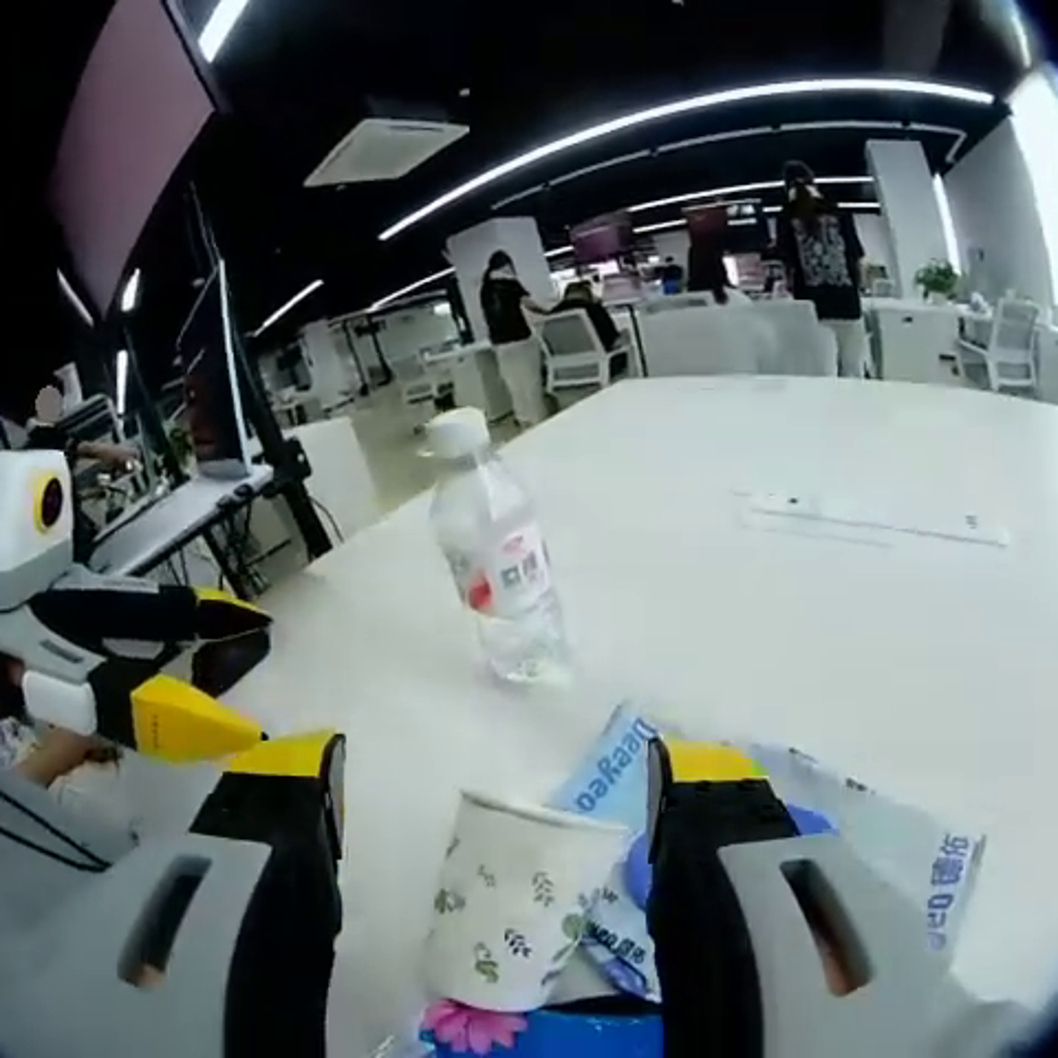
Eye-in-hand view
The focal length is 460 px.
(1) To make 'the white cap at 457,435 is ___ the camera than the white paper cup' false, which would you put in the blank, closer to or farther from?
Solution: closer to
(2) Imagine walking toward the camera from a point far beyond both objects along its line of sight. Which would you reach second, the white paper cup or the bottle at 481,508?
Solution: the white paper cup
